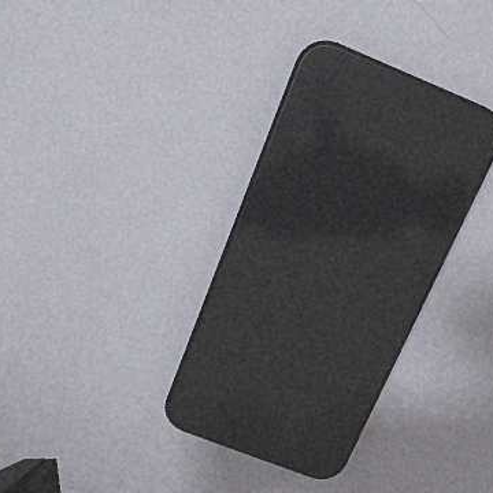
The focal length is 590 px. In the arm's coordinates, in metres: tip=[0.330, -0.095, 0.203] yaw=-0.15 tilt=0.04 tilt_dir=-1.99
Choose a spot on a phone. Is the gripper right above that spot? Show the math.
Phone: pixel (330, 259)
Spot straight below the gripper: (340, 287)
Error right in the image ≈ -0.002 m
Error up in the image ≈ 0.010 m
Image right, in the arm's axes = (cos(yaw), sin(yaw)) = (cos(-0.15), sin(-0.15)) = (0.989, -0.149)
Image up, in the arm's axes = (-sin(yaw), cos(yaw)) = (0.149, 0.989)
Move = error right × image right + error up × image up = -0.002 × (0.989, -0.149) + 0.010 × (0.149, 0.989) = (0.000, 0.010) m
New position = tip + move = (0.330, -0.095) + (0.000, 0.010) = (0.330, -0.085) m
Distance to move = √(0.000² + 0.010²) = 0.010 m
Lined up (within 0.02 m)? 0.010 < 0.02, so yes
